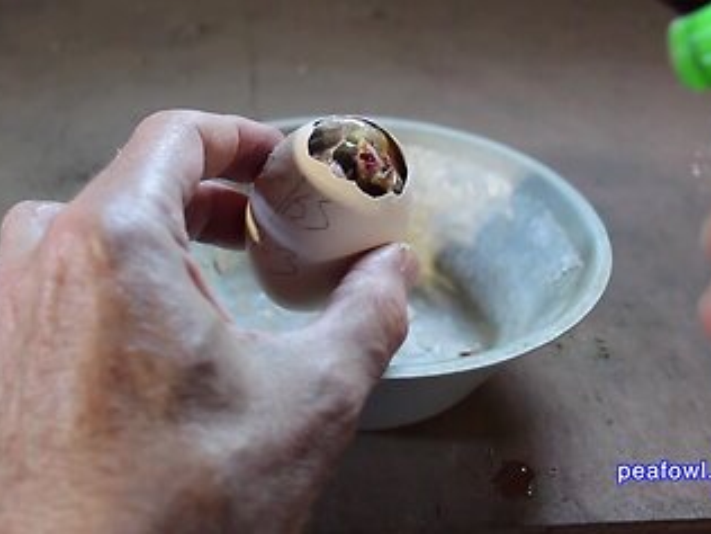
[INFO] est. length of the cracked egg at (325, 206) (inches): 3
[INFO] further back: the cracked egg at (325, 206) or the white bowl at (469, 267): white bowl
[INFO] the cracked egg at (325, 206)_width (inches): 2
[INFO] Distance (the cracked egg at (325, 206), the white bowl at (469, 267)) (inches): 5
